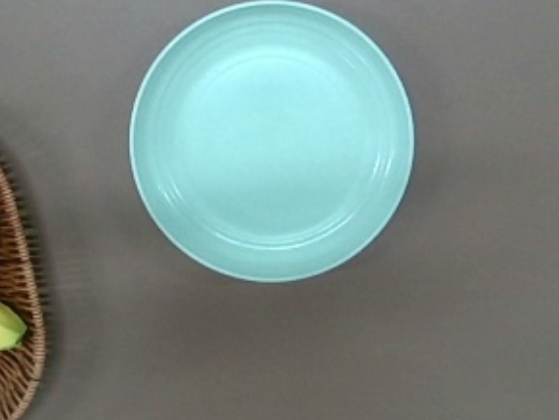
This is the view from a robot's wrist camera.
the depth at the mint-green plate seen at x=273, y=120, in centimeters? 53.5 cm
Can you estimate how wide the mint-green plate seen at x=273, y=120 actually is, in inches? 7.7 in
